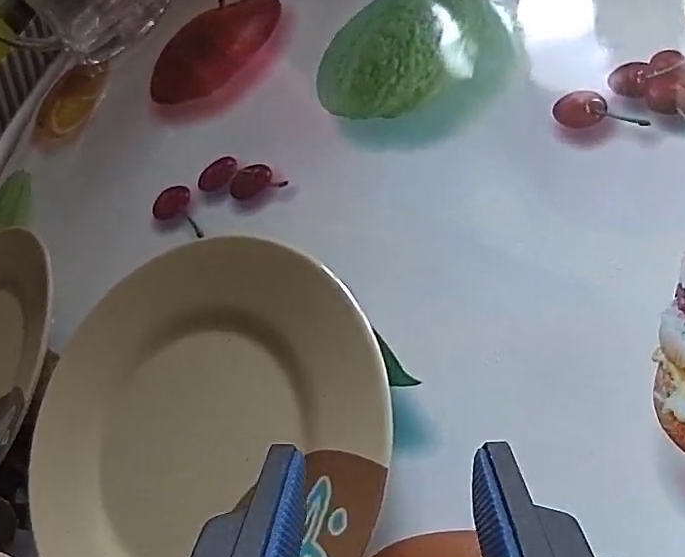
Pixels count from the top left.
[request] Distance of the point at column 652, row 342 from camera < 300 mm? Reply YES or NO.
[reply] YES
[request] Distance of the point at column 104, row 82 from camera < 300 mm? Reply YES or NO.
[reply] NO
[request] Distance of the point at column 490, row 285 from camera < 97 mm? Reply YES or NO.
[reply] NO
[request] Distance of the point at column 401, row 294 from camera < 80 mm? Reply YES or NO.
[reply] NO
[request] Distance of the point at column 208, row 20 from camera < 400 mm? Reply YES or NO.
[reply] YES
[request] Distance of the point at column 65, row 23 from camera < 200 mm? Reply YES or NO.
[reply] NO
